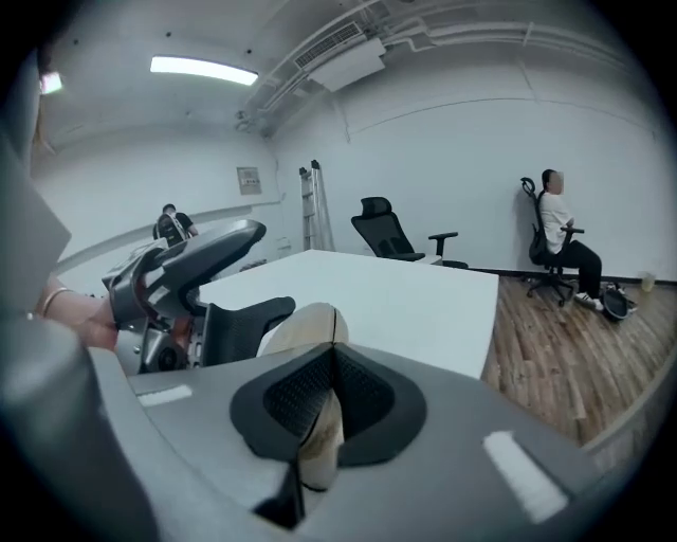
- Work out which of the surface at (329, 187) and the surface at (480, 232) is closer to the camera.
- It looks like the surface at (480, 232) is nearer.
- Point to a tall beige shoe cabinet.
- The camera can't see the tall beige shoe cabinet from here.
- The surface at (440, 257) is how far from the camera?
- Close to 1.02 m.
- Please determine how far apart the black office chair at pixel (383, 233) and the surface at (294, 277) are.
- Estimated: 0.99 m.
